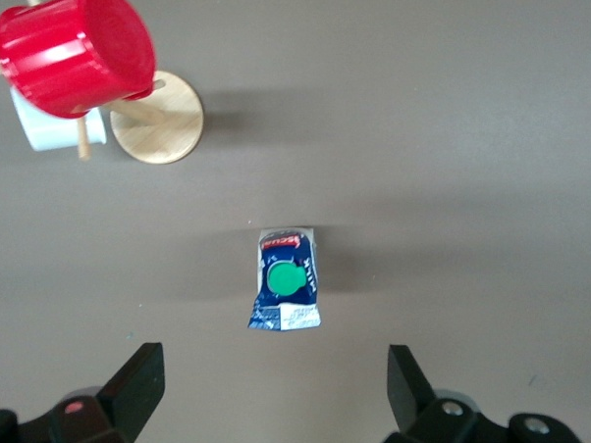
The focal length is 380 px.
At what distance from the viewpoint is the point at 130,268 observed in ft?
1.833

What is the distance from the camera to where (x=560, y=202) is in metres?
0.547

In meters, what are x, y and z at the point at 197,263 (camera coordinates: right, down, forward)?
(-0.143, 0.061, 0.558)

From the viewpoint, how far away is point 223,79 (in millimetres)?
523

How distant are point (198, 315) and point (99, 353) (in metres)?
0.165

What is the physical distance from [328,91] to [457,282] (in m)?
0.338

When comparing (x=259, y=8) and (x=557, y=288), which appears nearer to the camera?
(x=259, y=8)

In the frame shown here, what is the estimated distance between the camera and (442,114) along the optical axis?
1.740ft

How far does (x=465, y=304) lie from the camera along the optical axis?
568mm

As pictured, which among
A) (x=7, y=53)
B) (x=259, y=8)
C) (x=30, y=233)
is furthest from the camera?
(x=30, y=233)

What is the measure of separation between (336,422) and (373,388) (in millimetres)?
82

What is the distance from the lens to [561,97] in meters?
0.528

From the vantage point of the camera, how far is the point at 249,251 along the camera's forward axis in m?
0.556

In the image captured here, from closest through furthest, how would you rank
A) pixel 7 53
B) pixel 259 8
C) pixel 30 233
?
pixel 7 53 → pixel 259 8 → pixel 30 233

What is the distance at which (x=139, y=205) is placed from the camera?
1.792 feet

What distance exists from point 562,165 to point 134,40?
0.570 m

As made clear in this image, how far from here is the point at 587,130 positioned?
0.534 meters

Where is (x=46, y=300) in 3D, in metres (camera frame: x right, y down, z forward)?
(-0.370, 0.118, 0.565)

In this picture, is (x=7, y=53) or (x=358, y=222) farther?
(x=358, y=222)

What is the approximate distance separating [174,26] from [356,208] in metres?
0.353

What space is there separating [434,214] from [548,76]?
24.6cm

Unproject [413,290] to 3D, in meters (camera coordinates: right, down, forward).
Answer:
(0.177, 0.103, 0.565)

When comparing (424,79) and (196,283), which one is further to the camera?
(196,283)
